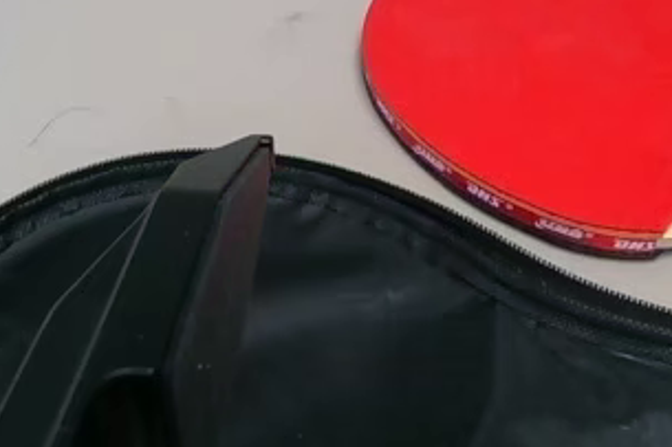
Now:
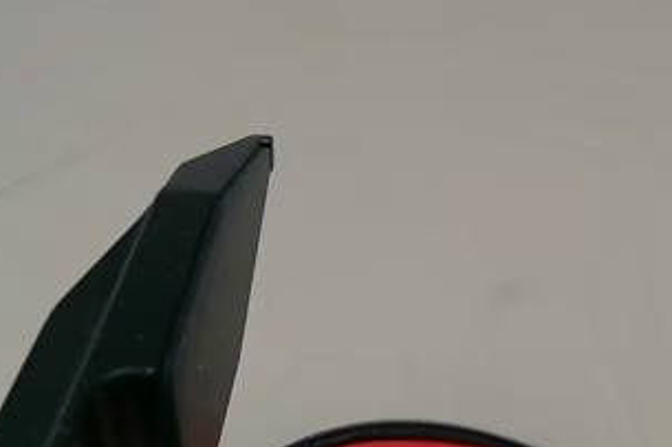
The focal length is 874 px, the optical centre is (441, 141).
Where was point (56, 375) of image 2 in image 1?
on the gripper
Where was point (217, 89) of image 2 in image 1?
out of view
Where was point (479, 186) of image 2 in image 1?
out of view
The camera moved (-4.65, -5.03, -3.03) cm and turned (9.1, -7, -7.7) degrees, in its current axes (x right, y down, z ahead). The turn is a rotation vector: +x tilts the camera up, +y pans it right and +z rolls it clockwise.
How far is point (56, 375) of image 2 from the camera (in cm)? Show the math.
Same point in image 1: it moves with the camera, so can't triangulate
Depth by eye ≈ 7.7 cm
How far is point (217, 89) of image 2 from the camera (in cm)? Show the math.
Same point in image 1: out of view, so can't triangulate
Depth by eye ≈ 45.3 cm
